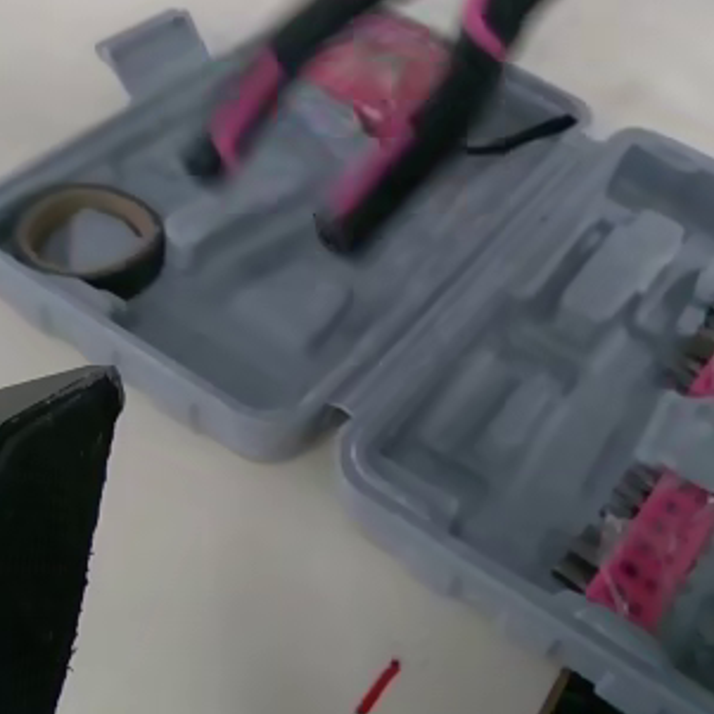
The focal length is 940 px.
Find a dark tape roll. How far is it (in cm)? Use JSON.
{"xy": [124, 278], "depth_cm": 26.3}
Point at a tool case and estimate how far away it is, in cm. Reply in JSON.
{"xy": [487, 357], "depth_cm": 26.5}
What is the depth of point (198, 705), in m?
0.19
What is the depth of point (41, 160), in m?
0.28
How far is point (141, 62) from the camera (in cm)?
31.2
